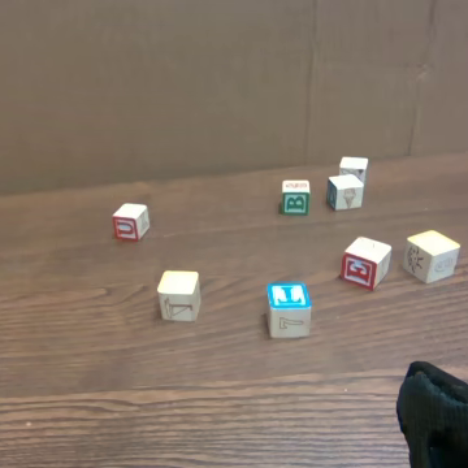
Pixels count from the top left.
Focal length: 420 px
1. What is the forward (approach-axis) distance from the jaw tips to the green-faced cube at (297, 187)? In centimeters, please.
38.0 cm.
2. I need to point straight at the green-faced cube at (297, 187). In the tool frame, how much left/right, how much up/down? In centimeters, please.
Right: 13.6 cm and down: 8.9 cm.
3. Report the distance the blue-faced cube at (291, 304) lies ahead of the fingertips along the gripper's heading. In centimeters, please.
18.7 cm.
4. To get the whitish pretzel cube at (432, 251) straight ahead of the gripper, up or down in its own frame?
Down.
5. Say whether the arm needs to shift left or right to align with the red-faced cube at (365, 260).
Right.
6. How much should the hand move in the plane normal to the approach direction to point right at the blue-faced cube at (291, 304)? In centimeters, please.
Right: 8.6 cm and down: 11.1 cm.
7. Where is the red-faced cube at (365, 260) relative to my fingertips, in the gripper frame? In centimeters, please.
Right: 15.9 cm, down: 10.1 cm and forward: 23.6 cm.
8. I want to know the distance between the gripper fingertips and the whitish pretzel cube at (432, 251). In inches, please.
13.1 in.
